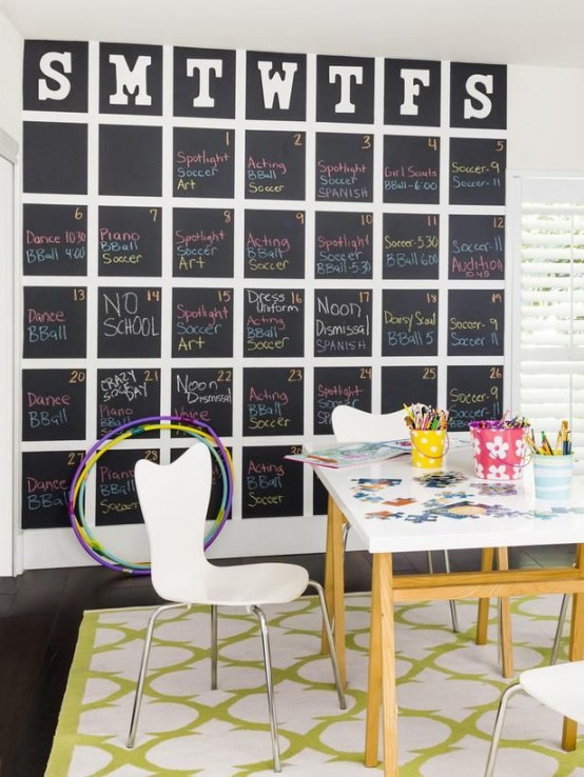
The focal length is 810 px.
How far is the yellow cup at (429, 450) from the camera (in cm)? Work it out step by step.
Opposite edges: (429, 430), (429, 470)
Physical size: about 12.7 cm
Size in the image = 470 - 430 = 40 px
Depth = focal length * physical size / size in the image = 810 * 12.7 / 40 = 257.2 cm
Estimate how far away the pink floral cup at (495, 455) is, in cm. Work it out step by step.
Opposite edges: (500, 420), (500, 482)
Physical size: about 17.9 cm
Size in the image = 482 - 420 = 62 px
Depth = focal length * physical size / size in the image = 810 * 17.9 / 62 = 233.9 cm
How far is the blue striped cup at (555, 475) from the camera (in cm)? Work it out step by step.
Opposite edges: (553, 455), (553, 501)
Physical size: about 11.8 cm
Size in the image = 501 - 455 = 46 px
Depth = focal length * physical size / size in the image = 810 * 11.8 / 46 = 207.8 cm
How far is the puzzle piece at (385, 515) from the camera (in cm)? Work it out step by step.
Opposite edges: (365, 514), (404, 514)
Physical size: about 9.3 cm
Size in the image = 404 - 365 = 39 px
Depth = focal length * physical size / size in the image = 810 * 9.3 / 39 = 193.2 cm
